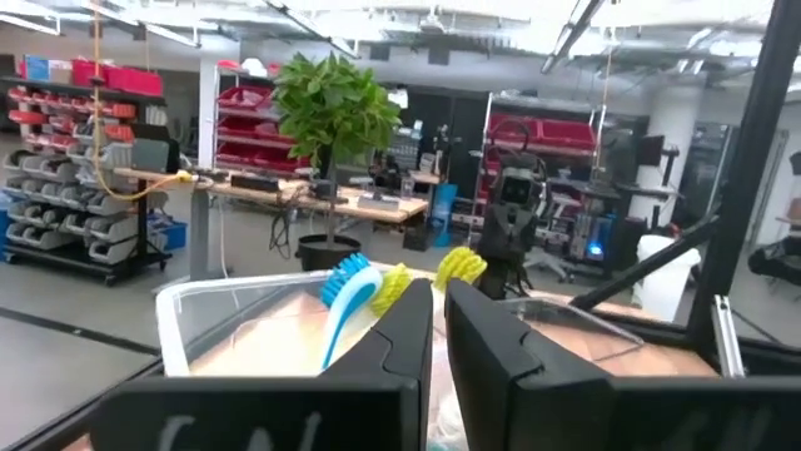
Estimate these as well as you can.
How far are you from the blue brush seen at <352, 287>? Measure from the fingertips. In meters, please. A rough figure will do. approximately 0.30 meters
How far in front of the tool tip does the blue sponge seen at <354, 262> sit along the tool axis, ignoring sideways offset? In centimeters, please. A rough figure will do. approximately 29 centimeters
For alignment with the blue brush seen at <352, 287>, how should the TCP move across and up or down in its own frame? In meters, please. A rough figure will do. 0.06 meters left; 0.13 meters down
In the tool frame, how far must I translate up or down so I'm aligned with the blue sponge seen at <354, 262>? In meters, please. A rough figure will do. 0.12 meters down
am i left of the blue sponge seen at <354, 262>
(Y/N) N
